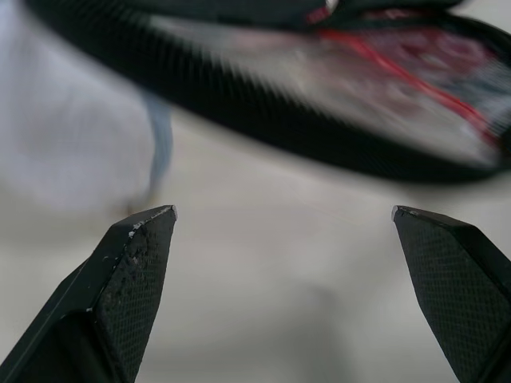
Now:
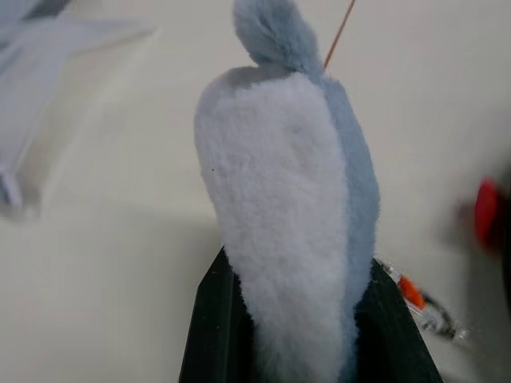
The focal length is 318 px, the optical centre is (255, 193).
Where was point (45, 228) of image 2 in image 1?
out of view
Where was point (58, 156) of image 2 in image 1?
out of view
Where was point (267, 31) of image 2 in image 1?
out of view
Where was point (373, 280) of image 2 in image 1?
on the gripper
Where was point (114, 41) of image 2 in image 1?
out of view
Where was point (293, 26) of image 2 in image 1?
out of view
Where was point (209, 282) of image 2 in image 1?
on the gripper
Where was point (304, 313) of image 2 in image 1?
out of view
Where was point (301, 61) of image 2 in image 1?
out of view
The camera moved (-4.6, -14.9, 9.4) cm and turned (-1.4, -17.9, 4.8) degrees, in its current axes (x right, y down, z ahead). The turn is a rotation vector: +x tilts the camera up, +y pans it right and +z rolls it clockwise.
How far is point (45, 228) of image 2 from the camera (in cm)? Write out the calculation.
In image 1: out of view, so can't triangulate
Depth ≈ 21.8 cm
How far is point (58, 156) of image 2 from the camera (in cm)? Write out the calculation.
In image 1: out of view, so can't triangulate
Depth ≈ 25.4 cm
